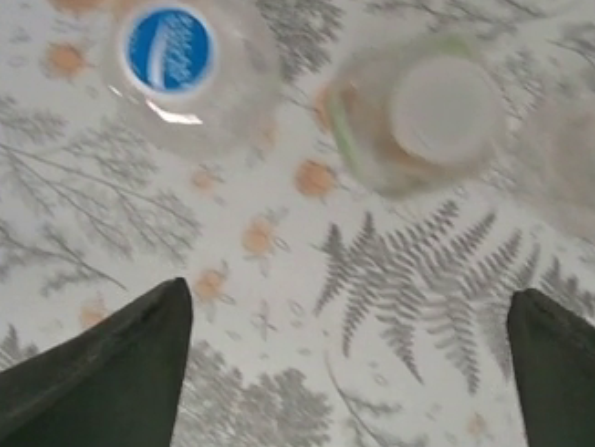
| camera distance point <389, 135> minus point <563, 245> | -13.3 cm |
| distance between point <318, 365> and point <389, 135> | 17.8 cm |
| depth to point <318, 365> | 38.5 cm |
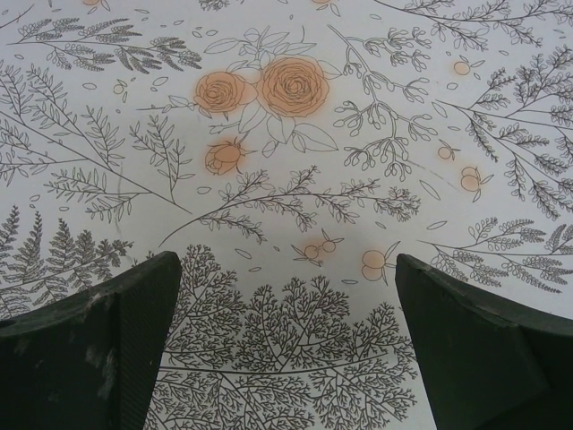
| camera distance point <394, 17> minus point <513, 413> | 13.4 cm |
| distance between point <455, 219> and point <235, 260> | 11.2 cm |
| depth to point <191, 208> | 17.8 cm |
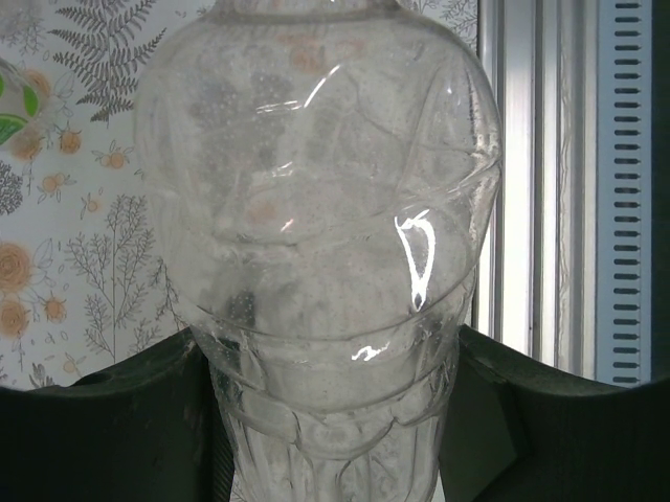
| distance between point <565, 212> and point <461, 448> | 27.3 cm |
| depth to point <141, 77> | 33.6 cm |
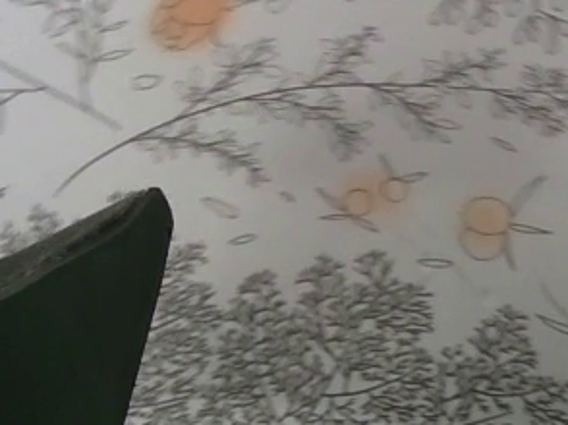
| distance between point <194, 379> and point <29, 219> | 5.7 cm |
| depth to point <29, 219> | 19.8 cm |
